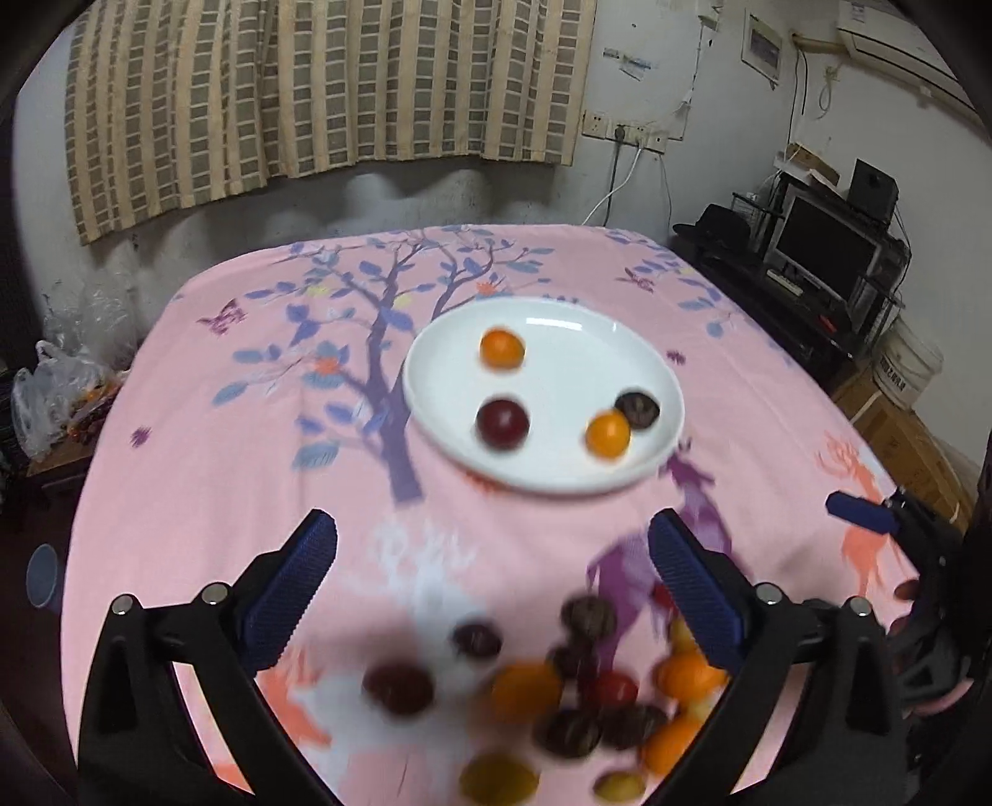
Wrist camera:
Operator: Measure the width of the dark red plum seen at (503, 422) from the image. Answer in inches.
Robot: To fit around the dark red plum seen at (503, 422), the fingers should spread 1.6 inches.
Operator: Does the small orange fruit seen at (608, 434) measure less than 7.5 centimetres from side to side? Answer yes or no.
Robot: yes
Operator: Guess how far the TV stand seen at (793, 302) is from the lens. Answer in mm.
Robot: The TV stand seen at (793, 302) sits 839 millimetres from the camera.
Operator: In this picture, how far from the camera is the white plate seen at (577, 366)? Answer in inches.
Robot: The depth of the white plate seen at (577, 366) is 15.2 inches.
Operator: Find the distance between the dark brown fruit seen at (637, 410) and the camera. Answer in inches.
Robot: Looking through the camera, the dark brown fruit seen at (637, 410) is about 12.5 inches away.
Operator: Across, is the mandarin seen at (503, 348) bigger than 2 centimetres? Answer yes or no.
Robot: yes
